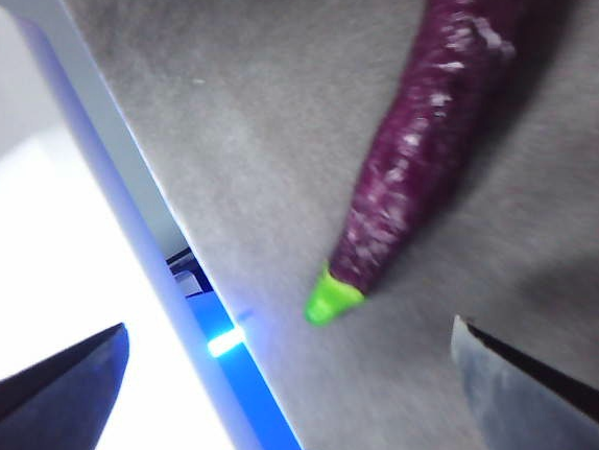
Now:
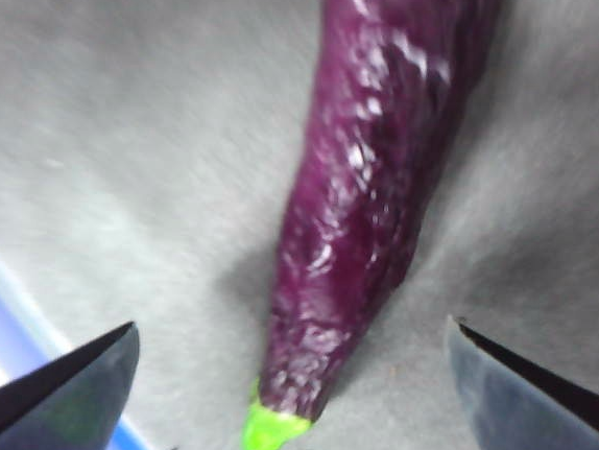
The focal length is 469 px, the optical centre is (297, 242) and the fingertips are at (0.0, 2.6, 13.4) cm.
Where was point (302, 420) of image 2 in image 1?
[358, 291]
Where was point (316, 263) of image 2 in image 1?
[394, 171]
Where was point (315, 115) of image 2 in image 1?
[412, 65]
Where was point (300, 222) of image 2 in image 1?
[386, 142]
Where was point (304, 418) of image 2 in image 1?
[359, 290]
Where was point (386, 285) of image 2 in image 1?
[438, 200]
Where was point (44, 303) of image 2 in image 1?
[172, 186]
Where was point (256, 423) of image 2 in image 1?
[321, 292]
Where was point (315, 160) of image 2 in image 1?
[406, 99]
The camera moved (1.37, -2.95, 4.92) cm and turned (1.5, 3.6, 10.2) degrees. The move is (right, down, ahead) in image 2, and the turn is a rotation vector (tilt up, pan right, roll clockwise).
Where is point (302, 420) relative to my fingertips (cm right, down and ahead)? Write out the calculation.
Same point in image 1: (358, 291)
Lens distortion: small
With the camera's turn undone = (358, 291) rotated by (-1.5, -3.6, -10.2) degrees = (337, 294)
Parallax in y = 294 - 420 = -126 px
Pixels from centre = 294 - 242 = 52 px
Depth = (focal length * move down - pixels from centre * move ahead) / parallax = (469 * (-2.95) - 52 * 4.92) / (-126) = (-1383.55 - 255.84) / (-126) = -1639.39 / (-126) = 13.0 cm
Right of the camera = (x - centre x) * depth / focal length = (302 - 297) * 13.0 / 469 = 0.1 cm
Down from the camera = (y - centre y) * depth / focal length = (420 - 242) * 13.0 / 469 = 4.9 cm
From the fingertips = (right, down, depth) - fingertips = (0.1, 4.9, 13.0) - (0.0, 2.6, 13.4) = (0.1, 2.3, -0.4) cm
Between the fingers? no
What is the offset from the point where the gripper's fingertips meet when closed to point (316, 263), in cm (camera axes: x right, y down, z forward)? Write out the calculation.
Same point in image 1: (394, 171)
Lens distortion: small
With the camera's turn undone = (394, 171) rotated by (-1.5, -3.6, -10.2) degrees = (351, 171)
Parallax in y = 171 - 263 = -92 px
Pixels from centre = 171 - 242 = -71 px
Depth = (focal length * move down - pixels from centre * move ahead) / parallax = (469 * (-2.95) - (-71) * 4.92) / (-92) = (-1383.55 - (-349.32)) / (-92) = -1034.23 / (-92) = 11.2 cm
Right of the camera = (x - centre x) * depth / focal length = (316 - 297) * 11.2 / 469 = 0.5 cm
Down from the camera = (y - centre y) * depth / focal length = (263 - 242) * 11.2 / 469 = 0.5 cm
From the fingertips = (right, down, depth) - fingertips = (0.5, 0.5, 11.2) - (0.0, 2.6, 13.4) = (0.5, -2.1, -2.2) cm
Between the fingers? no
